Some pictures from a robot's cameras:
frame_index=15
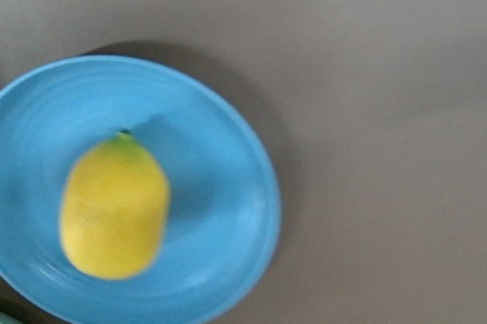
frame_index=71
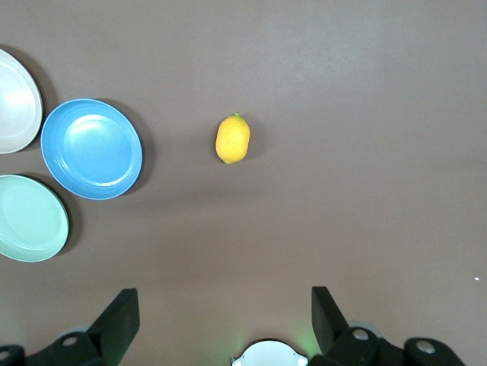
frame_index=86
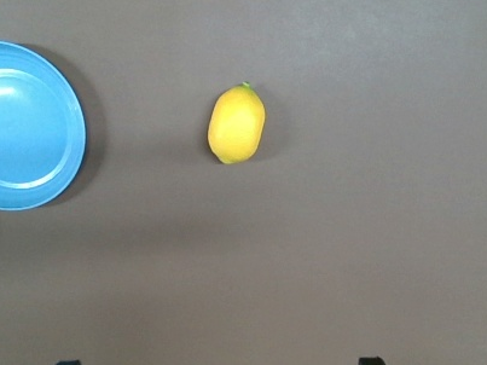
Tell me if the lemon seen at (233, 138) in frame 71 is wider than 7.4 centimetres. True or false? false
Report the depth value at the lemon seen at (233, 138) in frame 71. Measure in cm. 51.7 centimetres
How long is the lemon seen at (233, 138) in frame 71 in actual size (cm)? 9.1 centimetres
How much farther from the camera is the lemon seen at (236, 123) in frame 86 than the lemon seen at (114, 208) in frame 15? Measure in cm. 23.1 centimetres
